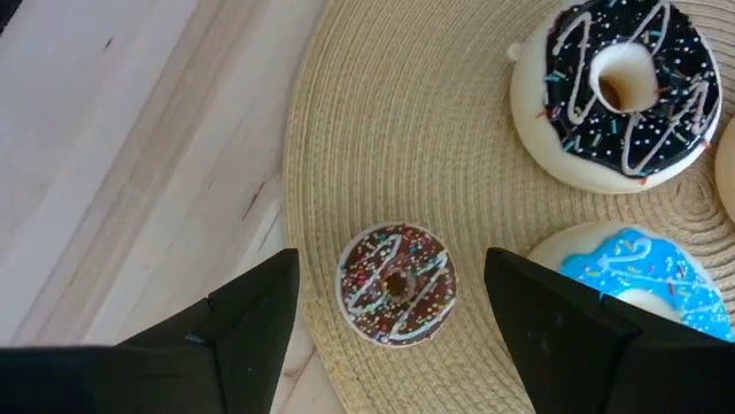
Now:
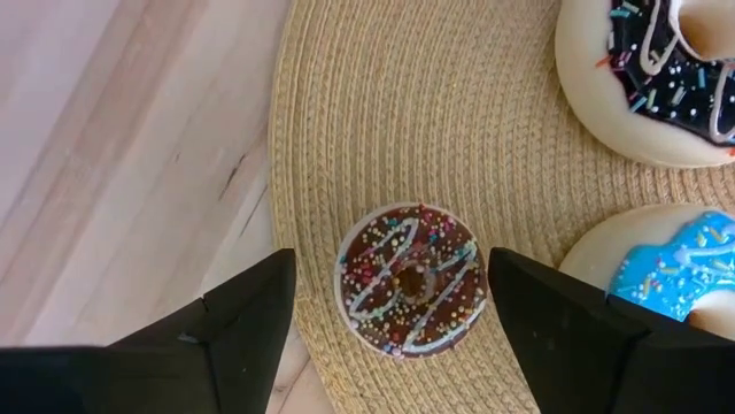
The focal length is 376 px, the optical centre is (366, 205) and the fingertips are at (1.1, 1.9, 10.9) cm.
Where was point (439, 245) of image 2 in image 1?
[417, 255]
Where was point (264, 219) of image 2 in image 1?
[279, 235]
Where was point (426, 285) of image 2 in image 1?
[408, 287]
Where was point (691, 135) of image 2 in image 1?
[609, 169]
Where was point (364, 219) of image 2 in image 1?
[359, 235]
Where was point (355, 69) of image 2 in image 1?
[352, 116]
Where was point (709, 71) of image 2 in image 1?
[620, 121]
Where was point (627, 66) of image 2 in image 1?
[559, 117]
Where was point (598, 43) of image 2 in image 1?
[537, 99]
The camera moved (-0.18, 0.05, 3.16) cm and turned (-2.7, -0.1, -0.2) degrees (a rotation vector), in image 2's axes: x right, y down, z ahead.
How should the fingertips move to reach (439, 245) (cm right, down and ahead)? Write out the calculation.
Match in image 1: (417, 255)
Lens distortion: small
With the camera's turn undone = (417, 255) rotated by (2.7, 0.1, 0.2) degrees = (417, 237)
Disparity in x = 417 - 439 = -22 px
Pixels from centre = 417 - 366 = 51 px
Depth = (focal length * move right - pixels from centre * move ahead) / disparity = (376 * (-0.18) - 51 * 3.16) / (-22) = (-67.68 - 161.16) / (-22) = -228.84 / (-22) = 10.4 cm
Right of the camera = (x - centre x) * depth / focal length = (439 - 366) * 10.4 / 376 = 2.0 cm
Down from the camera = (y - centre y) * depth / focal length = (245 - 205) * 10.4 / 376 = 1.1 cm
From the fingertips = (right, down, depth) - fingertips = (2.0, 1.1, 10.4) - (1.1, 1.9, 10.9) = (0.9, -0.8, -0.5) cm
Would the fingertips close on that exact spot? yes
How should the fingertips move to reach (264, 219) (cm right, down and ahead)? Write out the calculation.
Match in image 1: (279, 235)
Lens distortion: small
With the camera's turn undone = (279, 235) rotated by (2.7, 0.1, 0.2) degrees = (280, 217)
Disparity in x = 280 - 264 = 16 px
Pixels from centre = 280 - 366 = -86 px
Depth = (focal length * move right - pixels from centre * move ahead) / disparity = (376 * (-0.18) - (-86) * 3.16) / 16 = (-67.68 - (-271.76)) / 16 = 204.08 / 16 = 12.8 cm
Right of the camera = (x - centre x) * depth / focal length = (264 - 366) * 12.8 / 376 = -3.5 cm
Down from the camera = (y - centre y) * depth / focal length = (219 - 205) * 12.8 / 376 = 0.5 cm
From the fingertips = (right, down, depth) - fingertips = (-3.5, 0.5, 12.8) - (1.1, 1.9, 10.9) = (-4.6, -1.4, 1.9) cm
Would the fingertips close on that exact spot? no
